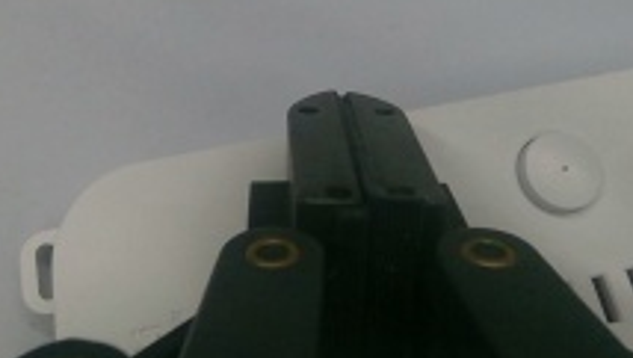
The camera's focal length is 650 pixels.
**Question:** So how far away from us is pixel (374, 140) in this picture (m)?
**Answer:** 0.089 m, roughly.

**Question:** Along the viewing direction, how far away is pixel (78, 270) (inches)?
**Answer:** 4.2 in or so.

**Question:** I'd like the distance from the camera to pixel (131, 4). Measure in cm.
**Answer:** Maybe 15.2 cm.

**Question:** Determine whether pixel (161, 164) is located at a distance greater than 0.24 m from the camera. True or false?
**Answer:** false

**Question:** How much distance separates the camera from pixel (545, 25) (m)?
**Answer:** That's 0.165 m.

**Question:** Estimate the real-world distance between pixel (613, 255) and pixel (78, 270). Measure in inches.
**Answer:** Somewhere around 3.6 in.

